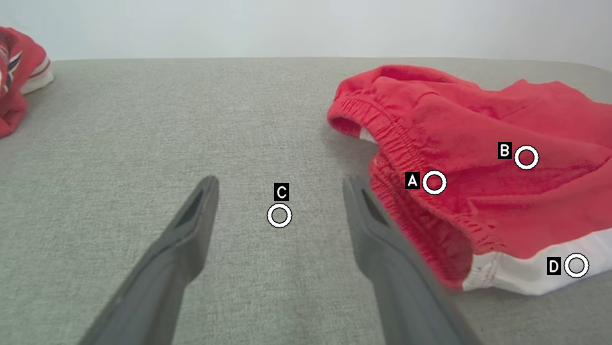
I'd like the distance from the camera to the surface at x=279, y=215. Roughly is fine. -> About 21 centimeters
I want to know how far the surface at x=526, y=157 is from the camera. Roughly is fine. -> About 21 centimeters
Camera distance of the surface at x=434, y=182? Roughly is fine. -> About 20 centimeters
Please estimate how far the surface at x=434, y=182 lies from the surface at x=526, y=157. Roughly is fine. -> About 7 centimeters
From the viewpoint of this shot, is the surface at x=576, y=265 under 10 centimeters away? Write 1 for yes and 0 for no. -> 0
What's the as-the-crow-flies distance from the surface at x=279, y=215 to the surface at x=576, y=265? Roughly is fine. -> About 18 centimeters
